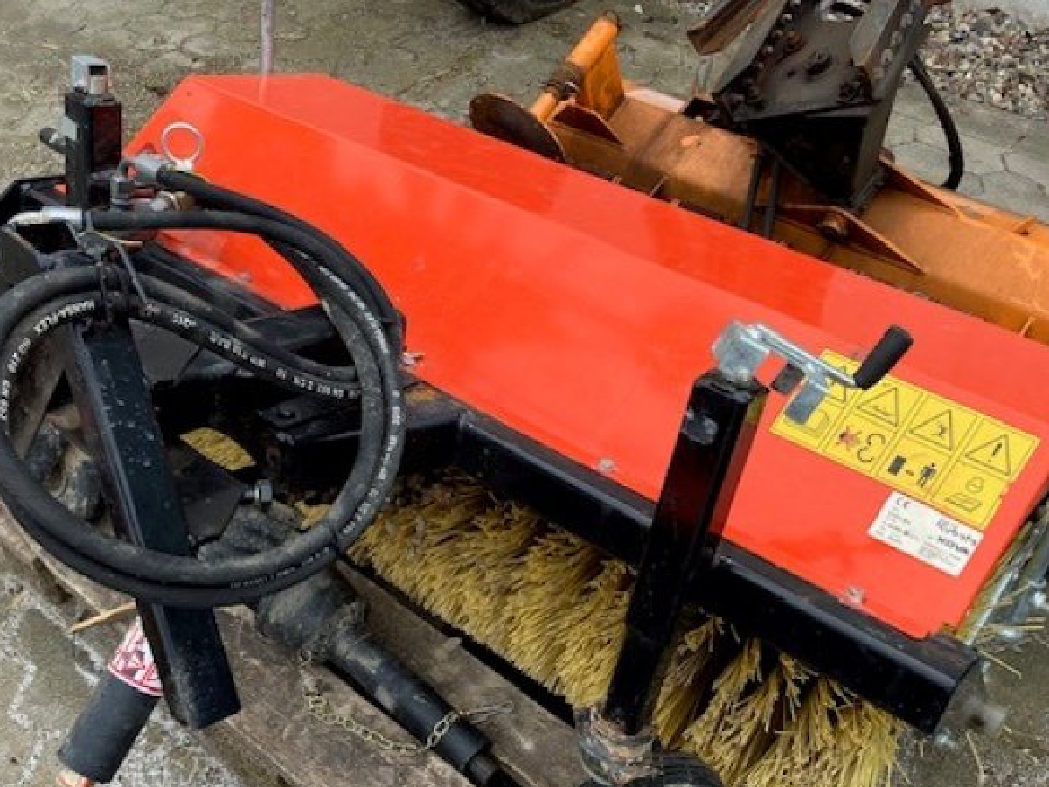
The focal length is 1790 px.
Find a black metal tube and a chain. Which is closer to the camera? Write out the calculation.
Black metal tube: at (682, 537), depth: about 183.1 cm
Chain: at (378, 737), depth: about 238.0 cm
Depths: 183.1 < 238.0
Closer: black metal tube
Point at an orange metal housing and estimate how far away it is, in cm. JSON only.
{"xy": [621, 320], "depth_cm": 224.3}
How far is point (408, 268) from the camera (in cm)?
237.8
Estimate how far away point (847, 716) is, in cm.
214.5
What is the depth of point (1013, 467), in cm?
202.9
